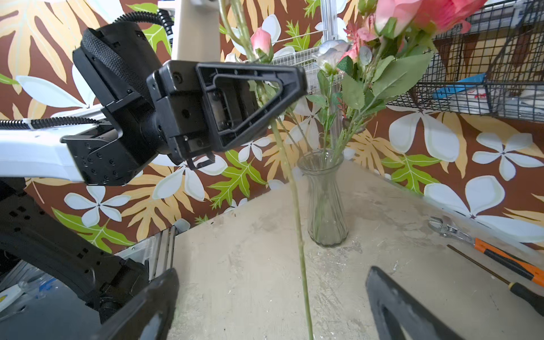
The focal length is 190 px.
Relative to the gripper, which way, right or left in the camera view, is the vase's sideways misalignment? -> Right.
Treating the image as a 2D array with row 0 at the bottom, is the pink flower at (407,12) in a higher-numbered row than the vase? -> Yes.
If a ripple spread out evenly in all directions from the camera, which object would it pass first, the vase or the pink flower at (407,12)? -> The pink flower.
